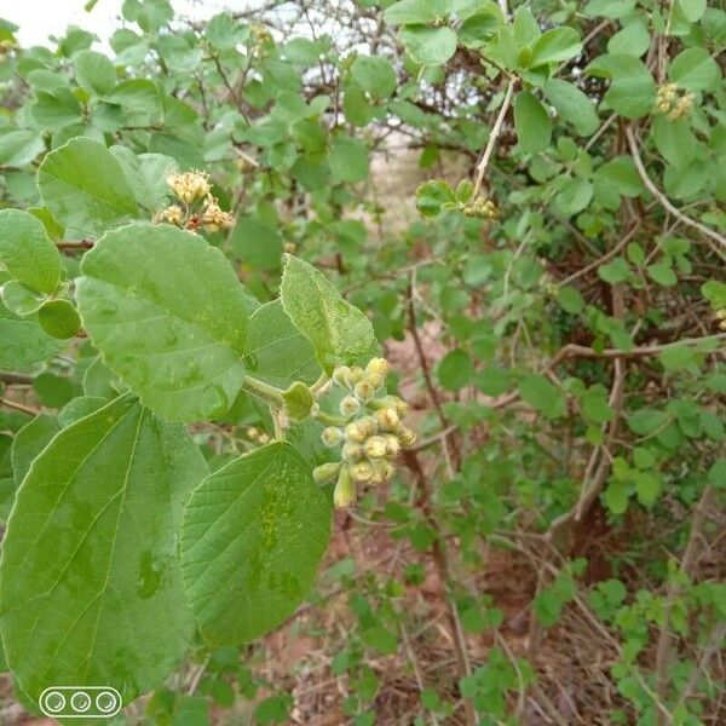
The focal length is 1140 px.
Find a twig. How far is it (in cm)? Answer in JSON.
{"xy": [675, 592], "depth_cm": 107.1}
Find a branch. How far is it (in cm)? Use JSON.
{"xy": [493, 138], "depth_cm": 60.3}
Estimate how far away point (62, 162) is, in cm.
50.5
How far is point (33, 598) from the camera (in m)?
0.427
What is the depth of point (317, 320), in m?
0.446
